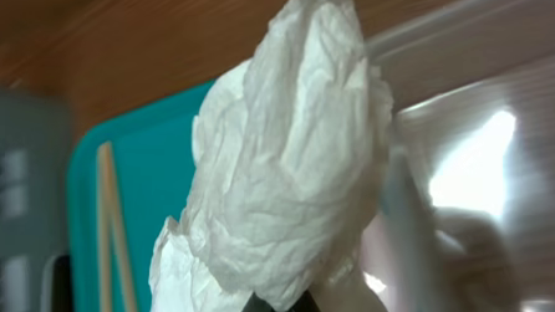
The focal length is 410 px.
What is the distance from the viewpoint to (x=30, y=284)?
346 mm

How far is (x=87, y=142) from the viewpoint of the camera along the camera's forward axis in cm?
39.3

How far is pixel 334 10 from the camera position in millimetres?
87

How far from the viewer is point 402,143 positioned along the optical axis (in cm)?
28.0

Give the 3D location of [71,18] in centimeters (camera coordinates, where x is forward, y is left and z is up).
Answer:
(44.8, 22.9, 15.4)

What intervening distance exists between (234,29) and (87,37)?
183mm

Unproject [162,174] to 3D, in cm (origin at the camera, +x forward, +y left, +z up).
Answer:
(36.3, 10.3, -1.7)

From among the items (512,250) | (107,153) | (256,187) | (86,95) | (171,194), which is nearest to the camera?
(256,187)

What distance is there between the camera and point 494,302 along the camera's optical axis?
0.246m

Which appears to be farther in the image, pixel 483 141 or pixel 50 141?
pixel 50 141

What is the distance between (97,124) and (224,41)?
0.147m

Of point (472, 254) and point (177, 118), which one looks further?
point (177, 118)

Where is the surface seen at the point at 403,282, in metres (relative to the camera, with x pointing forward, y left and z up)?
(0.252, -0.079, -0.080)

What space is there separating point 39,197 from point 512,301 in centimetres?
38.9

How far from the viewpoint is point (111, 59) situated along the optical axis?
0.415m

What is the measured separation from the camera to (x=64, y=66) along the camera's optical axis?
1.452 feet

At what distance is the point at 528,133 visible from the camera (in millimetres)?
251

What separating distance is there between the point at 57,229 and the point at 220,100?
0.346 metres

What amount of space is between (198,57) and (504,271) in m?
0.294

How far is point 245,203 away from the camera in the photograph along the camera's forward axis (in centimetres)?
7.4

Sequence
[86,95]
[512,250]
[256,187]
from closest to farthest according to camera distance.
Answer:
[256,187], [512,250], [86,95]

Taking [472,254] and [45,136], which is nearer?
[472,254]

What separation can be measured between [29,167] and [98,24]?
166 millimetres
